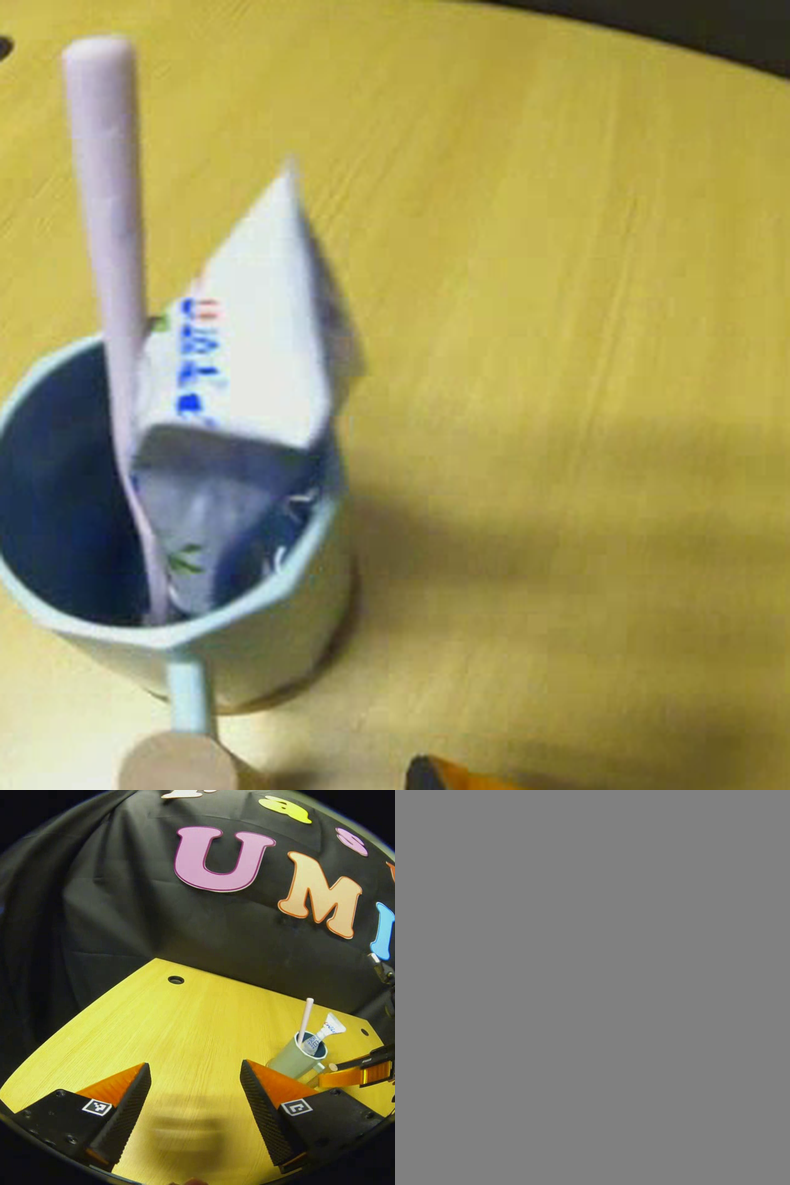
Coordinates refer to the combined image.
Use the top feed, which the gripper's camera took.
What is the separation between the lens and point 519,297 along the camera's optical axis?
33.3 cm

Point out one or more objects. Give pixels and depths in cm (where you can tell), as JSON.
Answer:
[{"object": "toothbrush", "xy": [105, 264]}, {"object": "cup", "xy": [60, 506]}, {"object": "toothpaste tube", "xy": [240, 363]}, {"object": "desktop", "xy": [711, 411], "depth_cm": 30.2}]

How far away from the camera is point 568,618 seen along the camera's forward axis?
0.25 metres

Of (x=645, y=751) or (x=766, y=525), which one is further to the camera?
(x=766, y=525)

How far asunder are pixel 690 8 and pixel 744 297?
0.21 metres

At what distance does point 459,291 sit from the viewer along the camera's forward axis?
0.34m

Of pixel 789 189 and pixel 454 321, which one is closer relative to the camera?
pixel 454 321

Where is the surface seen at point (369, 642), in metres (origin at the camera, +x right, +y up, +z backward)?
(-0.005, -0.091, -0.248)

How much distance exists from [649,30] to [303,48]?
21.5 centimetres

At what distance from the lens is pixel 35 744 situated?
0.22 meters

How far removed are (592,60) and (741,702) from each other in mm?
406

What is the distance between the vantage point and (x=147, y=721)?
0.751 feet

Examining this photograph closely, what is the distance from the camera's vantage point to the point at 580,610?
0.26 metres

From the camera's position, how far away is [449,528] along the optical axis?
272mm

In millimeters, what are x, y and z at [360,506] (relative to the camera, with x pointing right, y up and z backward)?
(-12, -44, -278)

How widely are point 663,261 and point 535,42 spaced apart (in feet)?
0.70

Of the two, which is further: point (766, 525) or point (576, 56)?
point (576, 56)

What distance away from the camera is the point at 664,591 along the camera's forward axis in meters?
0.26
